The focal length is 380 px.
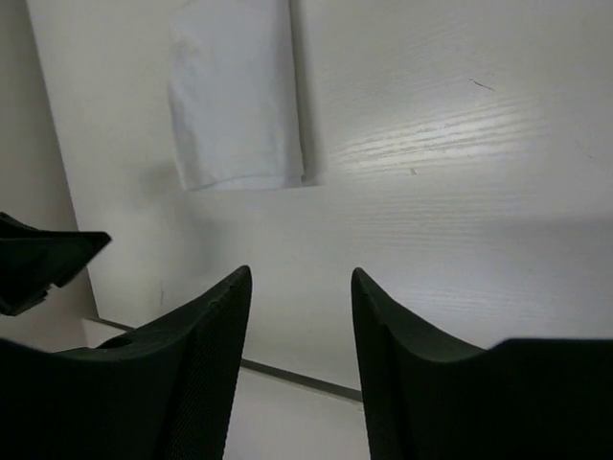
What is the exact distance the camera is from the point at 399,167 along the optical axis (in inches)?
11.14

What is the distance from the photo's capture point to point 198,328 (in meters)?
0.087

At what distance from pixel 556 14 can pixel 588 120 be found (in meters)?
0.062

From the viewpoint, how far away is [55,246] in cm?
33.7

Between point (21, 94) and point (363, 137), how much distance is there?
28.65 inches

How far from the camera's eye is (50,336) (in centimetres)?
72.6

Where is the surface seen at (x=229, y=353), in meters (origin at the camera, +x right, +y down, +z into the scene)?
(-0.026, 0.039, 0.115)

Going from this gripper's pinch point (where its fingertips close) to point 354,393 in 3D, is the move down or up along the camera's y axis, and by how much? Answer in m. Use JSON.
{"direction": "down", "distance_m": 0.138}

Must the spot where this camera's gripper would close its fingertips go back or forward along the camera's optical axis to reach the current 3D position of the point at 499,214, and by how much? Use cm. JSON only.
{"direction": "forward", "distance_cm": 9.7}

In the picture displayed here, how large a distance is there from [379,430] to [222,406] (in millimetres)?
47

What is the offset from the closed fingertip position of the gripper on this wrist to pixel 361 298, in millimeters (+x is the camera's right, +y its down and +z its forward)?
(20, 3, -32)

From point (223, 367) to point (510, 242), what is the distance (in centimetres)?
20.9

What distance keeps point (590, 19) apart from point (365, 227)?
191 mm

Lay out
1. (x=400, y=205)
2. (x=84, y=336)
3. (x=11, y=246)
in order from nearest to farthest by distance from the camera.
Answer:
(x=400, y=205) → (x=11, y=246) → (x=84, y=336)

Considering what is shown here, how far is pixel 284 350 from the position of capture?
40.5cm

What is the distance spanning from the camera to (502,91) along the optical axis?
0.231 metres

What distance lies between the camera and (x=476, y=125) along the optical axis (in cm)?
24.4

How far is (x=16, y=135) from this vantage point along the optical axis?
0.687 m

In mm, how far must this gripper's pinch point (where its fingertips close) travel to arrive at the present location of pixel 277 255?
237

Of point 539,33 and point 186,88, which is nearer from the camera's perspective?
point 539,33

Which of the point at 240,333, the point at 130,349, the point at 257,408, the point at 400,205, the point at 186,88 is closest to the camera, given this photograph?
the point at 130,349

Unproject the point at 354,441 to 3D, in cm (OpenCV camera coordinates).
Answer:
(3.8, 20.5, 35.8)

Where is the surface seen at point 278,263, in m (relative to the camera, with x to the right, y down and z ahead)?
(-0.038, 0.037, 0.385)

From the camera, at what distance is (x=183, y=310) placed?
4.00 inches

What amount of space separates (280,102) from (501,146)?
17.8 cm

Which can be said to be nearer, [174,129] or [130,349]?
[130,349]

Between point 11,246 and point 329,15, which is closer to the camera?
point 329,15
